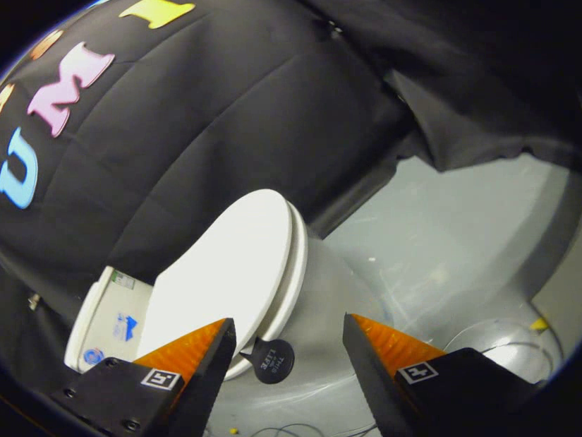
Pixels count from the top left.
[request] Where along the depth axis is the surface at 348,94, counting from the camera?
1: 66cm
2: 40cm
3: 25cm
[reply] 1: 66cm
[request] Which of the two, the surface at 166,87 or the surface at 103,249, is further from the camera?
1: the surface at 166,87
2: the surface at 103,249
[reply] 2: the surface at 103,249
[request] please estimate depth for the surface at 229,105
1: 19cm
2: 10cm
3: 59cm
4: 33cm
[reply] 3: 59cm
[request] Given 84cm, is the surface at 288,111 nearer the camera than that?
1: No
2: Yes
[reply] 2: Yes
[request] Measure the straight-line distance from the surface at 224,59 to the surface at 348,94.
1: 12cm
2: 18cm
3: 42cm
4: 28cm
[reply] 3: 42cm
